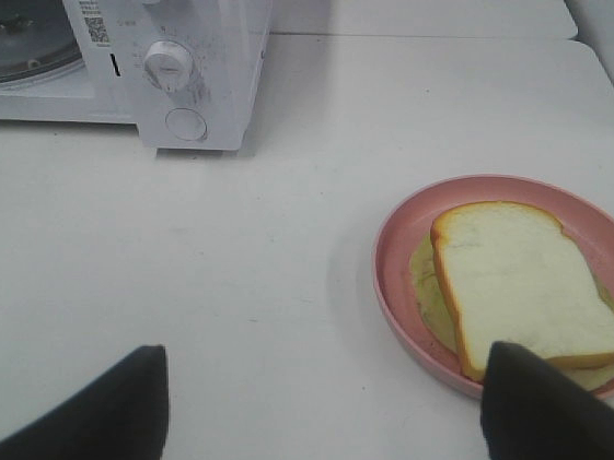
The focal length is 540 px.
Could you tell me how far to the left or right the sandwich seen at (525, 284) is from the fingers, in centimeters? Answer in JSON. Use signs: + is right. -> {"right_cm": 14.1}
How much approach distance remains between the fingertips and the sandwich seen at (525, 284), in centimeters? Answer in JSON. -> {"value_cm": 23.4}
